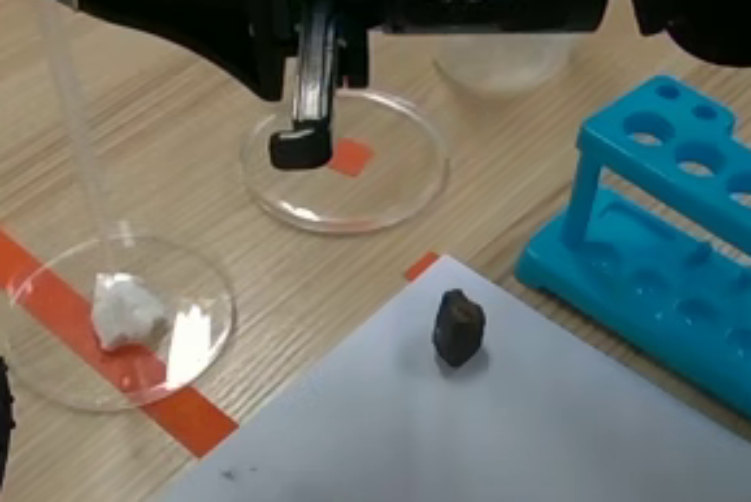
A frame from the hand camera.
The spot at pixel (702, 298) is 1.8 cm above the table.
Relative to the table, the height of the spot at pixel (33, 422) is 0.0 cm.
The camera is 30.8 cm above the table.
